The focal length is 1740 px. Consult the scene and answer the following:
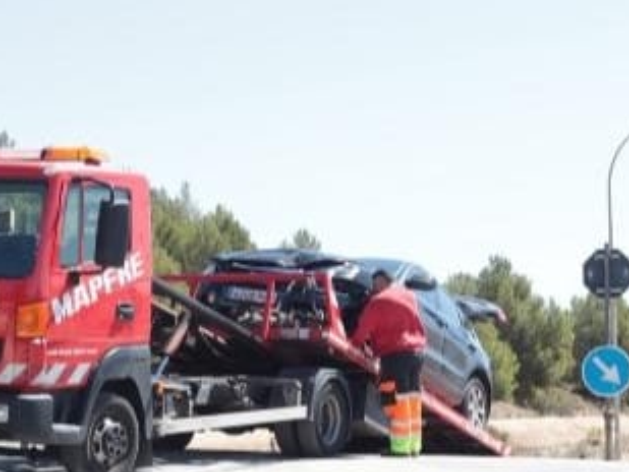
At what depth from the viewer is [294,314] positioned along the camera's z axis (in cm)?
1727

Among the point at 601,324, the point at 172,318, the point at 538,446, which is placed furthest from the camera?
the point at 601,324

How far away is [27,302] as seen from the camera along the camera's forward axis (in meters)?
12.8

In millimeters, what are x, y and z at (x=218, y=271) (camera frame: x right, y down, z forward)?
(-987, 367, 18012)

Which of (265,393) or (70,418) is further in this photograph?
(265,393)

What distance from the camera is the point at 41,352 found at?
42.5 ft

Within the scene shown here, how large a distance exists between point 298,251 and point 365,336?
4.47ft

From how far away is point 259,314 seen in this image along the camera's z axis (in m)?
17.2

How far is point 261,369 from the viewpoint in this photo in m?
17.2

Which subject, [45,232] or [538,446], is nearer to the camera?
[45,232]

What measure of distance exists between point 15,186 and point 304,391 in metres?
4.57

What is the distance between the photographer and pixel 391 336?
57.5 feet

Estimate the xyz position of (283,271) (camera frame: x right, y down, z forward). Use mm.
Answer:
(-307, 358, 17537)

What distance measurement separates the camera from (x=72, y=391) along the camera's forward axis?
1335cm

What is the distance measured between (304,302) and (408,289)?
61.0 inches

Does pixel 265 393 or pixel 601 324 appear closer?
pixel 265 393

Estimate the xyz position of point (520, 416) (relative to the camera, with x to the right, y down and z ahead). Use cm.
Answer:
(492, 431, 4179)

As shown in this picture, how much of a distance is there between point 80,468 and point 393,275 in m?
6.25

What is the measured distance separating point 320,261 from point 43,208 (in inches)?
218

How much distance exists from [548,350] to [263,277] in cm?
3203

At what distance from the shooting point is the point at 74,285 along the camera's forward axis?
1320 cm

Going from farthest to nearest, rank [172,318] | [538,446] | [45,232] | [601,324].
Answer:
[601,324], [538,446], [172,318], [45,232]

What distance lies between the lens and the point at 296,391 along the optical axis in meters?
16.5
